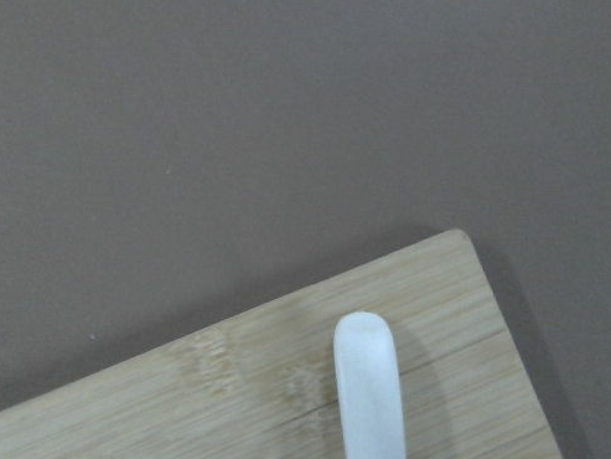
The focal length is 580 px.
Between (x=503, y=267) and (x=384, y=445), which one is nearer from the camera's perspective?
(x=384, y=445)

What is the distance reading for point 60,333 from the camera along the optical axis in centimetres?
18.8

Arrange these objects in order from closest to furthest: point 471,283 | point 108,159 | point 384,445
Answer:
point 384,445, point 471,283, point 108,159

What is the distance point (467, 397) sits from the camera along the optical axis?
16.9 centimetres

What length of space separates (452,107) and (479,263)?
0.056 meters

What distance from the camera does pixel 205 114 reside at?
19.5 centimetres

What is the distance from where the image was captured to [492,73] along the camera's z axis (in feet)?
0.641

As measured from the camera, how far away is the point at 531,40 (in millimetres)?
196

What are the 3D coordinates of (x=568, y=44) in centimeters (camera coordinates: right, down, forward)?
(9.2, -6.5, 19.6)

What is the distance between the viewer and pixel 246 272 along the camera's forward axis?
0.189 m

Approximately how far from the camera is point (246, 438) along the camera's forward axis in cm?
16.8

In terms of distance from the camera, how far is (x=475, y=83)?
0.195 metres

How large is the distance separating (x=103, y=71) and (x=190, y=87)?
0.096ft

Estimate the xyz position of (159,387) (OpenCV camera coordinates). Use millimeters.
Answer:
(-42, 46, 170)

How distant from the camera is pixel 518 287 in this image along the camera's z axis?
18.8 centimetres

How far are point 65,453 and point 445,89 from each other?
6.42 inches

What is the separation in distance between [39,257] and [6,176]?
29 millimetres

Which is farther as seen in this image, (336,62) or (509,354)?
(336,62)

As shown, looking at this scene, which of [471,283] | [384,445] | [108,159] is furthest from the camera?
[108,159]

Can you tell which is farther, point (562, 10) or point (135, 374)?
point (562, 10)

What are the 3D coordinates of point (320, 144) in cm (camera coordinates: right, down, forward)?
(0.5, -2.9, 19.3)

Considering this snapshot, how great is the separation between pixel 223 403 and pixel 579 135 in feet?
0.479

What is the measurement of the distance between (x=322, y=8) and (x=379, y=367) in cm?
12.2
